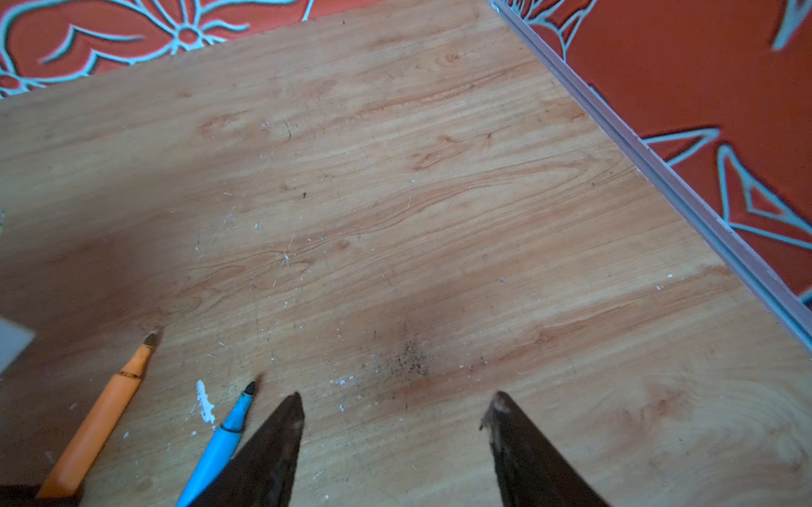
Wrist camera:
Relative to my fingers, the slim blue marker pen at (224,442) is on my left.
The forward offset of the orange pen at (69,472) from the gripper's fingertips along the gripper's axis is 0.033 m.
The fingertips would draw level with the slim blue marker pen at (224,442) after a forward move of 0.039 m.
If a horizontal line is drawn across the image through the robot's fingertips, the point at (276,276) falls above it.
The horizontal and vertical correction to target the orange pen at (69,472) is 0.190 m to the left and 0.099 m down.
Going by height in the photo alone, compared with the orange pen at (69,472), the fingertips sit higher.
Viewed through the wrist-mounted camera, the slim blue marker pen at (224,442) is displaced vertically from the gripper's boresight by 0.084 m down.
